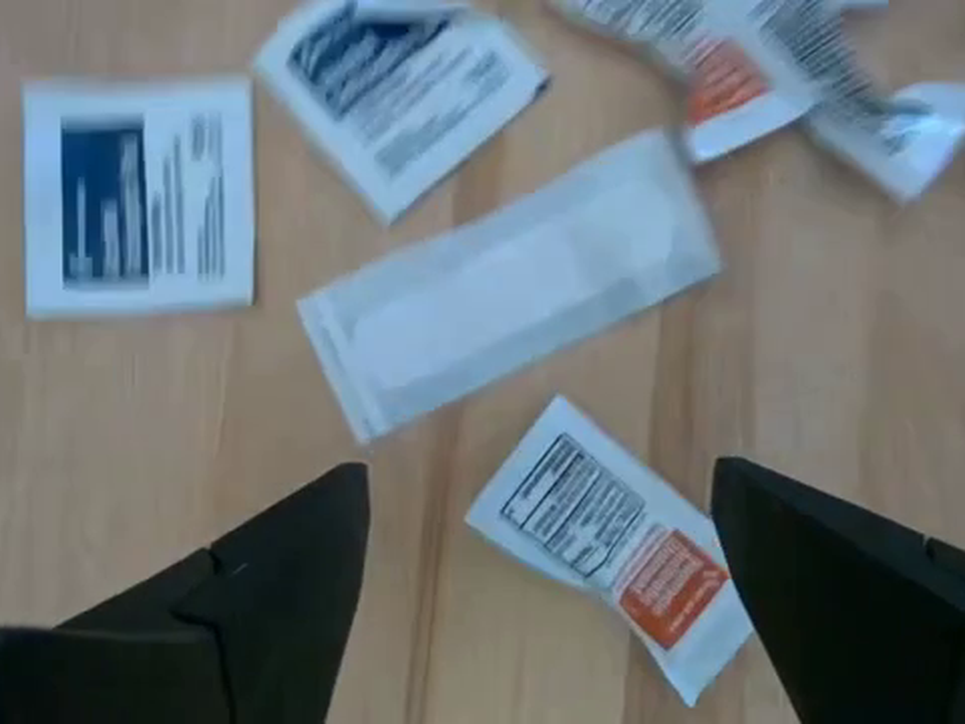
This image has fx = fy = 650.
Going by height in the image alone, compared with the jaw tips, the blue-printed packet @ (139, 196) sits higher.
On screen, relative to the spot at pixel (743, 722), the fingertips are higher.
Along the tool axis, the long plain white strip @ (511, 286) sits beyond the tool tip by 4.3cm.
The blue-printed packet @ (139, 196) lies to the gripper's left.
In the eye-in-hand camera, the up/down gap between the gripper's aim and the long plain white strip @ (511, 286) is 2.4cm up.
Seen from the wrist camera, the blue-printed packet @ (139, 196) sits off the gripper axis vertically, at 4.2cm up.
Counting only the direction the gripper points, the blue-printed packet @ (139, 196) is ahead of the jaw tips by 5.3cm.
